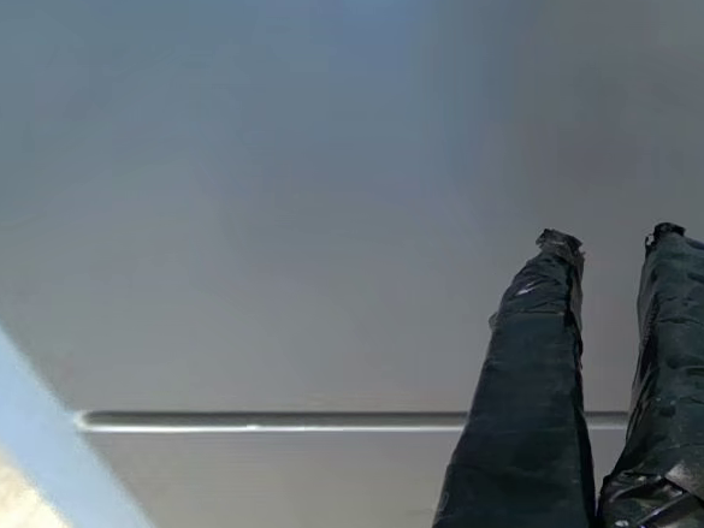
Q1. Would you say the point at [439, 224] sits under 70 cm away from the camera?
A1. Yes

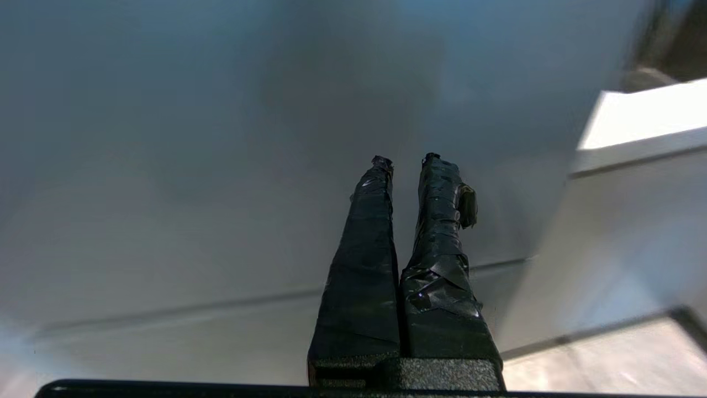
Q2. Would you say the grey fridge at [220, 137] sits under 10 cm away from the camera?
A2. No

